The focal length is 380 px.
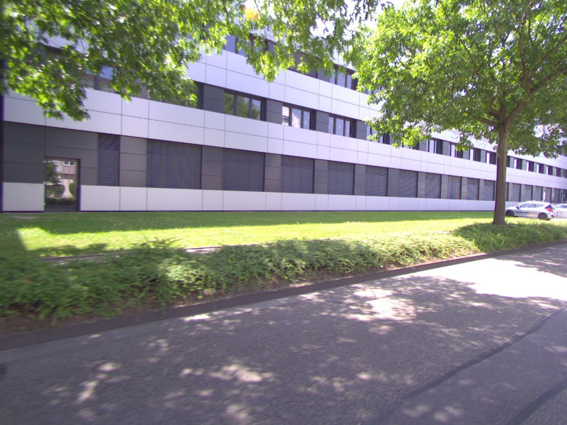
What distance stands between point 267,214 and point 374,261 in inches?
486

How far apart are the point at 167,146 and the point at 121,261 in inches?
571

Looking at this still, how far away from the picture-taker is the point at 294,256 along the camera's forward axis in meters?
6.76

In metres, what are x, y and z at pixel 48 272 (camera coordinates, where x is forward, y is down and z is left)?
(4.70, 0.68, 2.78)

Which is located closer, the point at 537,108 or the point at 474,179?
the point at 537,108

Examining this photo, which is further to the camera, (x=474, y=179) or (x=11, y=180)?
(x=474, y=179)

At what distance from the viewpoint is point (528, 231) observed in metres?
12.5

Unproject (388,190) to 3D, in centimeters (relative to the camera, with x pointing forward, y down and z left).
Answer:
(2948, -169, -842)

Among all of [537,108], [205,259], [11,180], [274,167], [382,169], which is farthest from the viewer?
[382,169]

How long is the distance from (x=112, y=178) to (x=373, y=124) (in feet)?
38.8

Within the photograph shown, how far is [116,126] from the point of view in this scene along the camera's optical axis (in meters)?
17.3

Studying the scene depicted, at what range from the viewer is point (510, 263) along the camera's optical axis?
9.16 meters

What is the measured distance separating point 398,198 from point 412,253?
73.7 ft

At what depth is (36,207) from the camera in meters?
15.7

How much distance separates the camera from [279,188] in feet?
75.3

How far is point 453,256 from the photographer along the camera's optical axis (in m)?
9.22

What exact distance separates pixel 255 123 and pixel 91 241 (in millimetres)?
13527

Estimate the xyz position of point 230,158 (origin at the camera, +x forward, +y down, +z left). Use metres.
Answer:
(21.08, -2.86, 2.93)

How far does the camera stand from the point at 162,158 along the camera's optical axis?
61.7 ft

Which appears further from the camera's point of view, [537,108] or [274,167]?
[274,167]

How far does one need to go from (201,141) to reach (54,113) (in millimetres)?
10183

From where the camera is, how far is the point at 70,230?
11.2 metres

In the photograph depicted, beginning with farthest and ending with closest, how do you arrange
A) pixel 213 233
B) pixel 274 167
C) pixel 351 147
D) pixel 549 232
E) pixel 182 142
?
pixel 351 147, pixel 274 167, pixel 182 142, pixel 549 232, pixel 213 233
